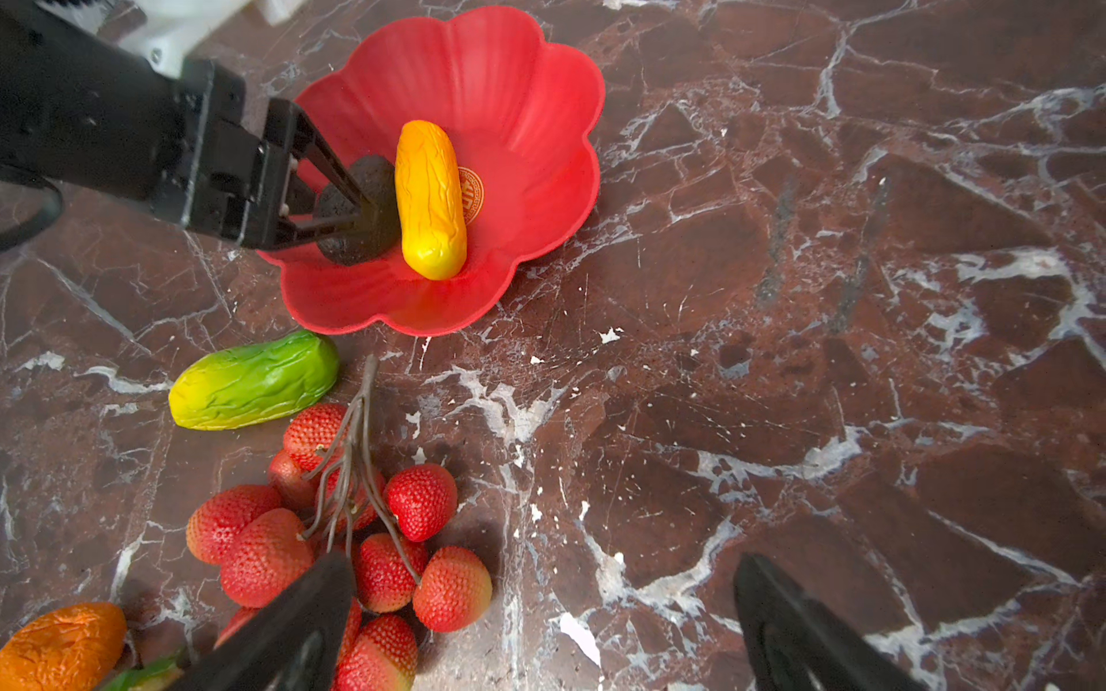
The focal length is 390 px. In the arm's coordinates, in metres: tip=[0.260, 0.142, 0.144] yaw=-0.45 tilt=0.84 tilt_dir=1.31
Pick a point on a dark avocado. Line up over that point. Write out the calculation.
Dark avocado: at (373, 179)
Where the gripper would land: (586, 530)
Offset right in the picture ≈ -0.134 m
Offset up in the picture ≈ 0.215 m
Picture right, in the arm's axes = (cos(yaw), sin(yaw)) = (cos(-0.45), sin(-0.45)) = (0.900, -0.435)
Picture up, in the arm's axes = (-sin(yaw), cos(yaw)) = (0.435, 0.900)
Move = offset right × picture right + offset up × picture up = -0.134 × (0.900, -0.435) + 0.215 × (0.435, 0.900) = (-0.027, 0.252) m
Goal = tip + move = (0.260, 0.142) + (-0.027, 0.252) = (0.233, 0.394) m
Distance to move = √((-0.027)² + 0.252²) = 0.253 m
Lined up before moving (within 0.02 m)? 0.253 ≥ 0.02, so no
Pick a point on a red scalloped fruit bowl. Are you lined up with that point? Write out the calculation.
Red scalloped fruit bowl: at (539, 120)
Where the gripper would land: (586, 530)
Offset right in the picture ≈ -0.020 m
Offset up in the picture ≈ 0.266 m
Picture right, in the arm's axes = (cos(yaw), sin(yaw)) = (cos(-0.45), sin(-0.45)) = (0.900, -0.435)
Picture up, in the arm's axes = (-sin(yaw), cos(yaw)) = (0.435, 0.900)
Move = offset right × picture right + offset up × picture up = -0.020 × (0.900, -0.435) + 0.266 × (0.435, 0.900) = (0.098, 0.248) m
Goal = tip + move = (0.260, 0.142) + (0.098, 0.248) = (0.358, 0.390) m
Distance to move = √(0.098² + 0.248²) = 0.267 m
Lined up (within 0.02 m)? 0.267 ≥ 0.02, so no
